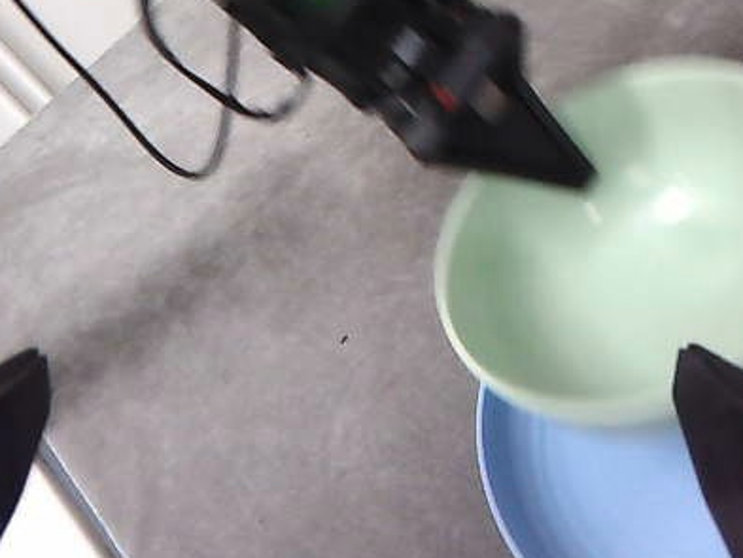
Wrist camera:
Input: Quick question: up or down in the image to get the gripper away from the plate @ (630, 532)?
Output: up
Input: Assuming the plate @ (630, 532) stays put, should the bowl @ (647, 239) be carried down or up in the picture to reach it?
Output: down
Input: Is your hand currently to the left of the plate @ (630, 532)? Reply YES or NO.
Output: YES.
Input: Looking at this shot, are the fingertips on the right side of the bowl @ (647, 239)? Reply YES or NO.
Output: NO.
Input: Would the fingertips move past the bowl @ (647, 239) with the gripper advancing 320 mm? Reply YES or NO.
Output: YES.
